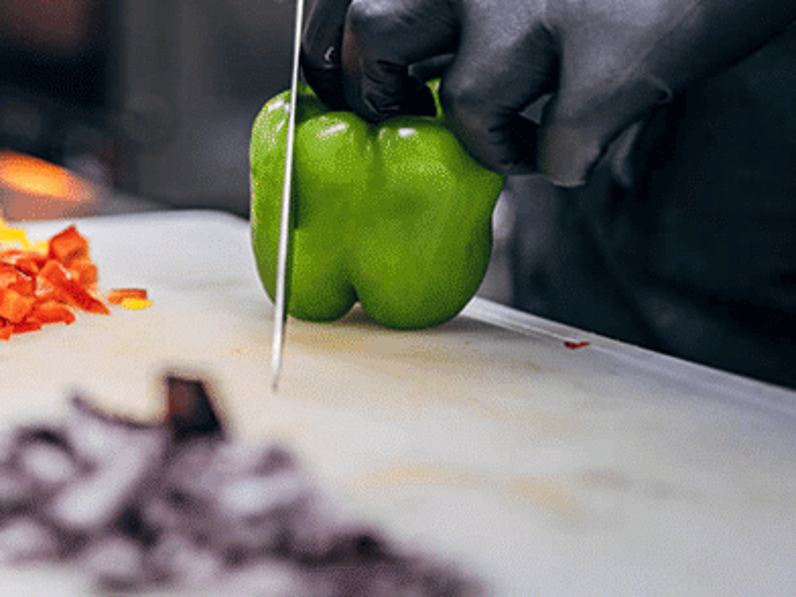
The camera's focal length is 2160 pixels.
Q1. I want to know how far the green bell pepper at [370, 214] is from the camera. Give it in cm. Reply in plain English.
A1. Somewhere near 77.5 cm.

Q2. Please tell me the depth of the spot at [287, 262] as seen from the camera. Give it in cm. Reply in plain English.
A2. Estimated at 77.5 cm.

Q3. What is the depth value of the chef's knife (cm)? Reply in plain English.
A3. That's 75.5 cm.

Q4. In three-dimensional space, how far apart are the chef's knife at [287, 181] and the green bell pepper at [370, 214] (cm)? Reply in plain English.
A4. I'd say 3.8 cm.

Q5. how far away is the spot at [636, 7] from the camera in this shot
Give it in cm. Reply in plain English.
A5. 68.6 cm.

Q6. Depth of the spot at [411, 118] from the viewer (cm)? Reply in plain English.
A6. Around 77.2 cm.

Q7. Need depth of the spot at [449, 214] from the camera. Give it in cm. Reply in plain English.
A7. 77.0 cm from the camera.

